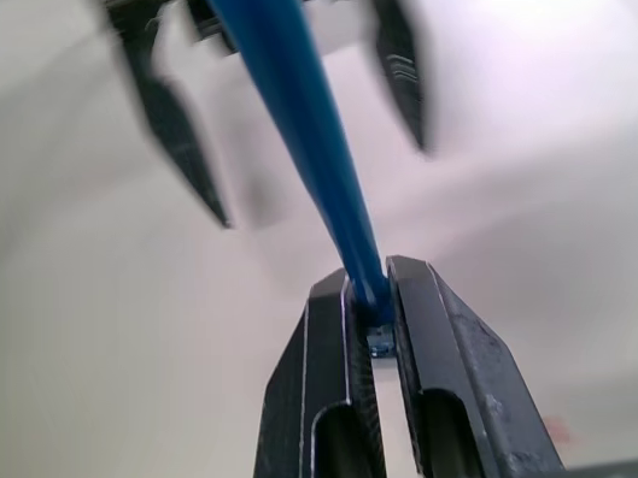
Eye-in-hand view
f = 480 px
From the viewpoint of this photo, the point at (346, 317) is 8cm away.
Measured from the camera, the point at (355, 301) is 8cm away.
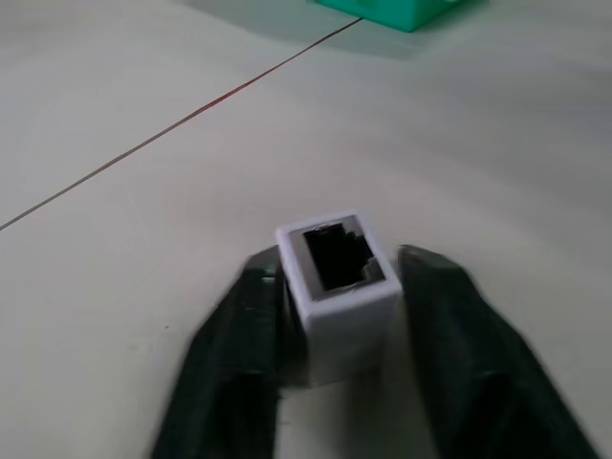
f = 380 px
From the viewpoint of this photo, the point at (370, 353) is 8cm away.
Measured from the camera, the point at (426, 45) is 19cm away.
